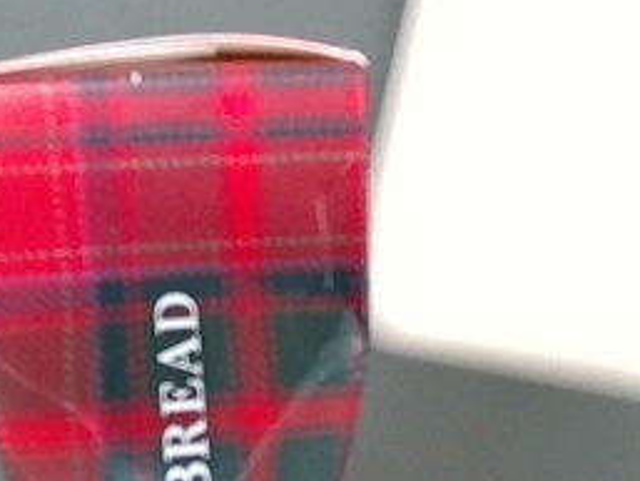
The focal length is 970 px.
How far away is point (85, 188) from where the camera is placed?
0.287 ft

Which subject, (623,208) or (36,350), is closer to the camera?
(36,350)

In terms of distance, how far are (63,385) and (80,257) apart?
1.2 cm

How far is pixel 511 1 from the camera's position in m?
0.454

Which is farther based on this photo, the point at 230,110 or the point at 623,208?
the point at 623,208

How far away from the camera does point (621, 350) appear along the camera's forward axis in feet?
1.629

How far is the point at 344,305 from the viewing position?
95 mm

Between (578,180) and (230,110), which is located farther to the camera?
(578,180)

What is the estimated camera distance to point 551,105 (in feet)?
1.528

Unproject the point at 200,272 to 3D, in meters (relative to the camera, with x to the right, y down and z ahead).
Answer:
(-0.011, 0.003, 0.090)

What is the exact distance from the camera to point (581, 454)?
51.0 centimetres

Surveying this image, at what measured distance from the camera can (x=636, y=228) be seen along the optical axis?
48.2 cm

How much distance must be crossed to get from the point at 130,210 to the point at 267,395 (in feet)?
0.072

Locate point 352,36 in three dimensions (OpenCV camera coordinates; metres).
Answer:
(0.014, -0.094, 0.455)

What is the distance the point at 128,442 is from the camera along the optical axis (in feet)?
0.291

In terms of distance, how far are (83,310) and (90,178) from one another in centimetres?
1.2

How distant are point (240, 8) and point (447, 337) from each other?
0.189 metres

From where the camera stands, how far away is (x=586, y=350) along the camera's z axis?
19.51 inches

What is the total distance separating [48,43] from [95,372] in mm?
388

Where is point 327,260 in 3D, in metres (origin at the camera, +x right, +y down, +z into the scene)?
(0.001, 0.002, 0.094)

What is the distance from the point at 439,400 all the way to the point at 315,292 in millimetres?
417
